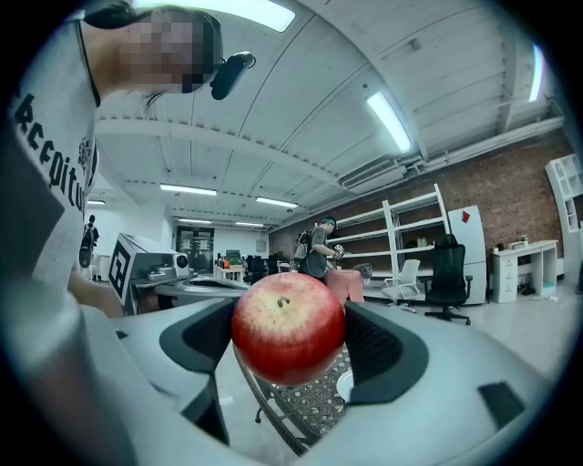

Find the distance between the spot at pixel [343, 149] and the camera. 2.07 meters
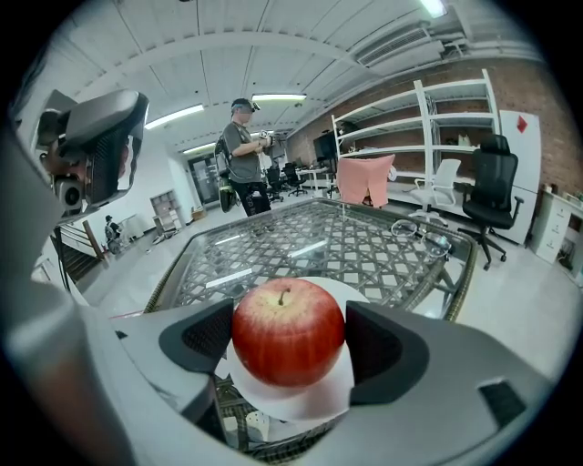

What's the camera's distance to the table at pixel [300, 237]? 0.35 meters
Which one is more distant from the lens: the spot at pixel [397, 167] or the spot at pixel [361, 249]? The spot at pixel [397, 167]
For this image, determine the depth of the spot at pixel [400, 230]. 0.25 meters
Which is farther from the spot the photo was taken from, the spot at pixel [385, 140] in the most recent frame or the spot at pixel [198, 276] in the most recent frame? The spot at pixel [385, 140] in the most recent frame
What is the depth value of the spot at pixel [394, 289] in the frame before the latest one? 1.69 meters
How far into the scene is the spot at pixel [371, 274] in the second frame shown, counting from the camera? 0.19 meters
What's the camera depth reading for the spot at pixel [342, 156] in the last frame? 2.53 meters
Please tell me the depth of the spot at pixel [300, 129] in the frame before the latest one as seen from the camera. 1.69 meters
